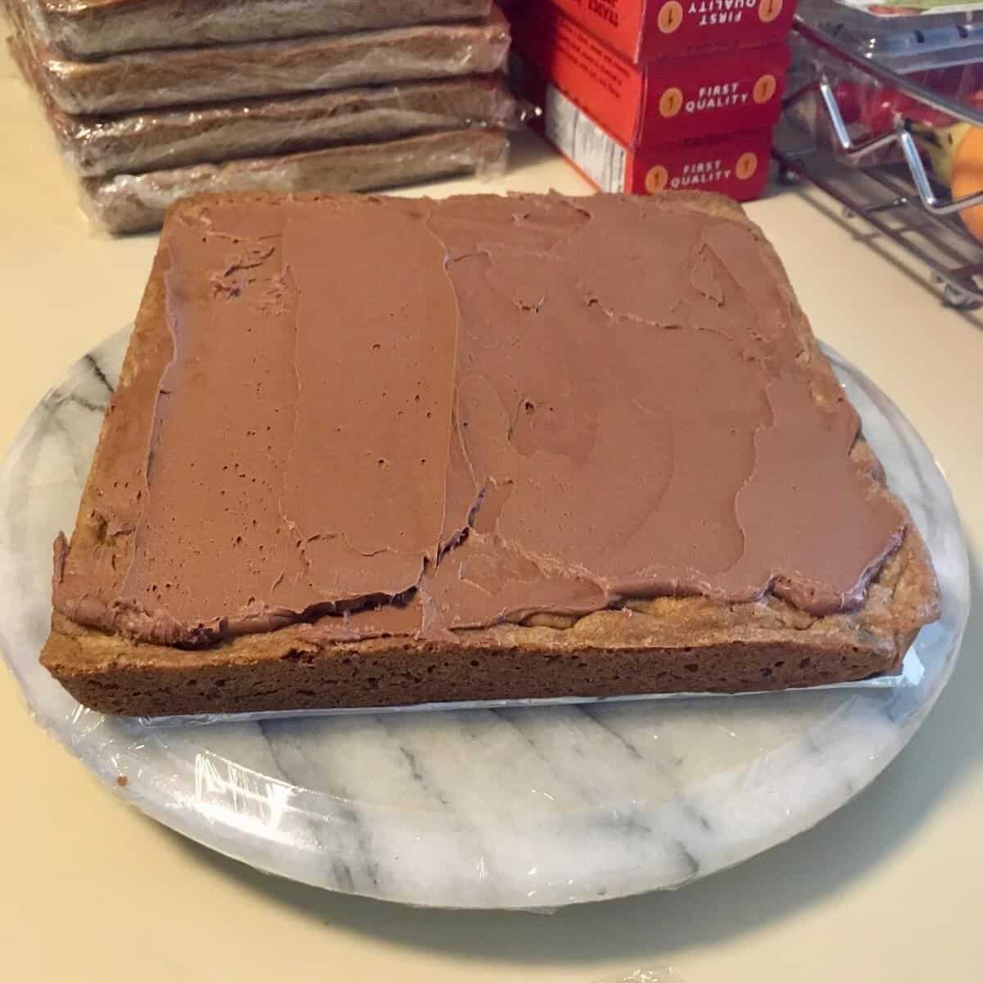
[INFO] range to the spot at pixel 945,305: 61.0 cm
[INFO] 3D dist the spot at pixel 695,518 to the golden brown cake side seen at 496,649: 6.8 cm
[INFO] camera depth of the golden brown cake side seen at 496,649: 41.6 cm
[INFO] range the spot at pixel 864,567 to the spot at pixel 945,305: 22.1 cm
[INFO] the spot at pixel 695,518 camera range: 43.0 cm
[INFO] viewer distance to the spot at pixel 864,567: 42.7 cm
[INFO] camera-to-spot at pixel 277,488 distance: 43.1 cm
